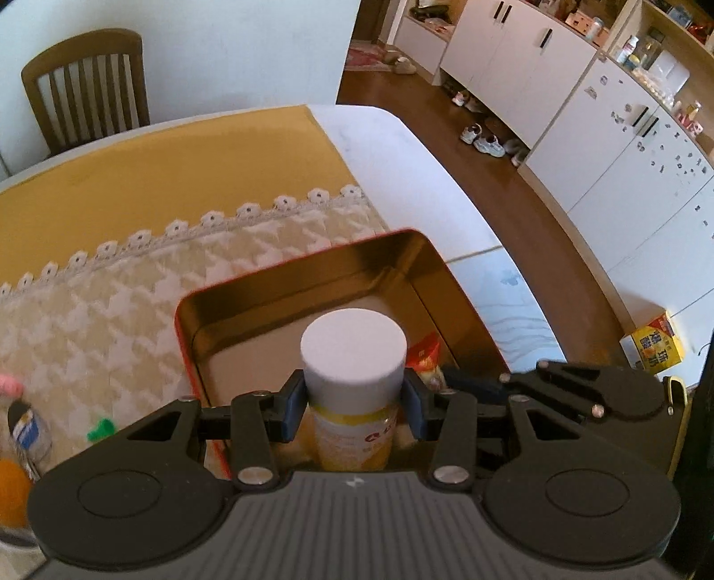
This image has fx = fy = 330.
Quick one: the point at (535, 266) or the white cap at pixel (354, 353), which is farther out from the camera?
Options: the point at (535, 266) | the white cap at pixel (354, 353)
=> the point at (535, 266)
17 inches — is the candy at pixel (424, 357) closer than that to the camera?
Options: Yes | No
=> Yes
Is the yellow cloth at pixel (179, 170) set back farther from the camera than the white table at pixel (402, 156)?
Options: Yes | No
=> No
Which is the far one, the point at (357, 143) or the point at (640, 284)?
Options: the point at (357, 143) | the point at (640, 284)
=> the point at (640, 284)
distance from camera to the point at (492, 227)?
Options: 103.8 inches | 58.4 inches
=> 58.4 inches
Find out if the point at (189, 130) is farther than 20 inches from the camera
Options: No | Yes
=> No
How far is the point at (310, 99) from where the picture was taken?
Options: 66.1 inches | 28.0 inches | 101.6 inches | 43.1 inches
=> 43.1 inches
distance from camera to the point at (529, 438)?
Options: 2.6 inches | 1.6 inches
=> 2.6 inches
